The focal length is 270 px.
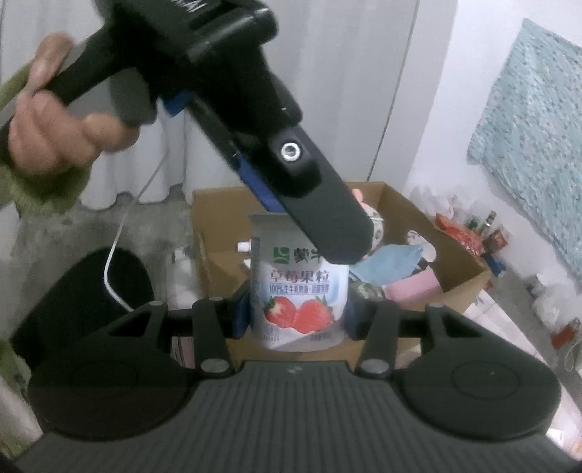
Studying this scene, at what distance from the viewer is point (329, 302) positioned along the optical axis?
0.385 feet

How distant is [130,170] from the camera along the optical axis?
1.20m

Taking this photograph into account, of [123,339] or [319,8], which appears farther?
[319,8]

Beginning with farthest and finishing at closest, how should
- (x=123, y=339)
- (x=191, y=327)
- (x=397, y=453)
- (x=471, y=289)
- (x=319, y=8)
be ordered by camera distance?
1. (x=319, y=8)
2. (x=471, y=289)
3. (x=191, y=327)
4. (x=123, y=339)
5. (x=397, y=453)

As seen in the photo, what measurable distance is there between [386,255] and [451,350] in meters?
0.43

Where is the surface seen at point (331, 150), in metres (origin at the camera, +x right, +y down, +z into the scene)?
(0.218, -0.480, 1.571)

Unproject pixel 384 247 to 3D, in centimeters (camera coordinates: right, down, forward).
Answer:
(16.9, 3.0, 49.6)

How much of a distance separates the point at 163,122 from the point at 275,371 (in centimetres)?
135.8

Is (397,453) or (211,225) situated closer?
(397,453)

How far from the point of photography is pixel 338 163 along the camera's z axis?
5.369 feet

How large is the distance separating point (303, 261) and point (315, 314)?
0.02 m

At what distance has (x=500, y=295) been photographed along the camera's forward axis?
1.26 metres

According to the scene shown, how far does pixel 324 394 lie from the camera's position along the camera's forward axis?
53mm

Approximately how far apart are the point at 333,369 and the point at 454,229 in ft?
5.44

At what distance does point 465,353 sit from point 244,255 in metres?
0.43

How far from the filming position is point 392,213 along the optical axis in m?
0.54

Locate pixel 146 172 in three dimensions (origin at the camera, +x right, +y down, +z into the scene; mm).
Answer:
(-769, -305, 1247)

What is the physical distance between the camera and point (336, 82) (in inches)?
52.32

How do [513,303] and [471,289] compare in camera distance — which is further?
[513,303]

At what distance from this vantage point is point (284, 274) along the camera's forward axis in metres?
0.12

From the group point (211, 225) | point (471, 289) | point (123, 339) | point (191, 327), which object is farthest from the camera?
point (211, 225)

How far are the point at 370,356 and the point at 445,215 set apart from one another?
5.799 ft

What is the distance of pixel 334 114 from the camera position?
1.45 m
